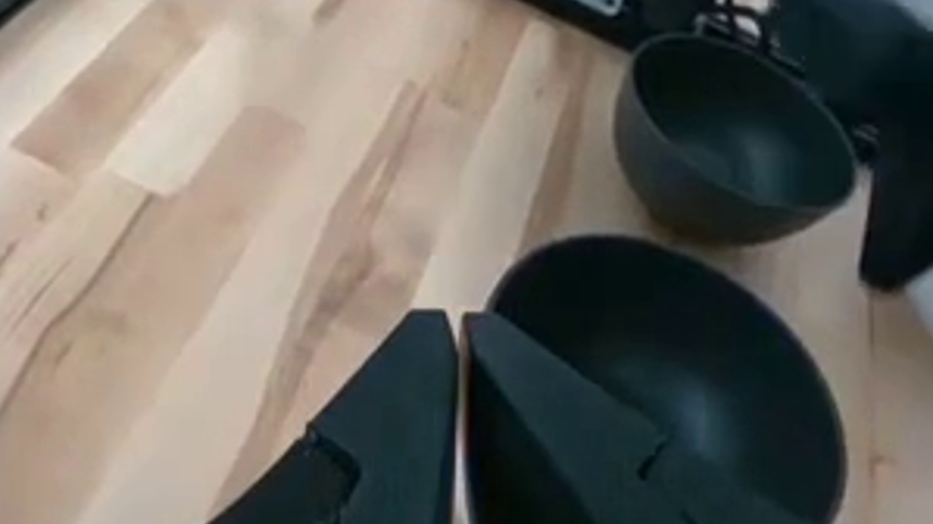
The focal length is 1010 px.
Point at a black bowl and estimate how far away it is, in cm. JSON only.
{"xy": [638, 313], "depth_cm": 45.0}
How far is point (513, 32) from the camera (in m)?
0.72
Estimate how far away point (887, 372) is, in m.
0.60
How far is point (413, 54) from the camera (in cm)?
66.7
